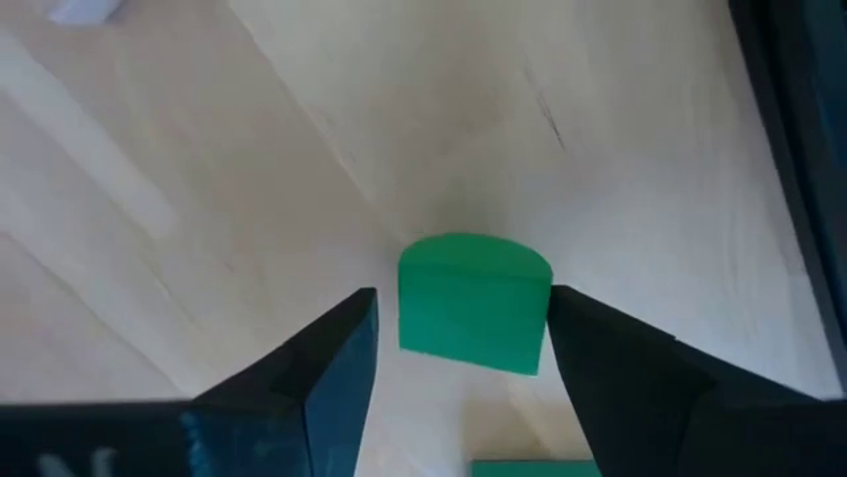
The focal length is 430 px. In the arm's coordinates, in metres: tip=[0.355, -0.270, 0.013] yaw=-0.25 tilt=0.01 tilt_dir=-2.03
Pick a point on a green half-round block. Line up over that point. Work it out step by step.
Green half-round block: at (473, 304)
Spot straight below the gripper: (464, 308)
Offset right in the picture: about 0.003 m
Offset up in the picture: about 0.002 m
Picture right, in the arm's axes = (cos(yaw), sin(yaw)) = (cos(-0.25), sin(-0.25)) = (0.969, -0.247)
Picture up, in the arm's axes = (-sin(yaw), cos(yaw)) = (0.247, 0.969)
Move = offset right * picture right + offset up * picture up = 0.003 * (0.969, -0.247) + 0.002 * (0.247, 0.969) = (0.003, 0.001) m
Target = tip + move = (0.355, -0.270) + (0.003, 0.001) = (0.358, -0.269) m
Length of the move = sqrt(0.003^2 + 0.001^2) = 0.003 m
Lined up already (within 0.02 m)? 0.003 < 0.02, so yes
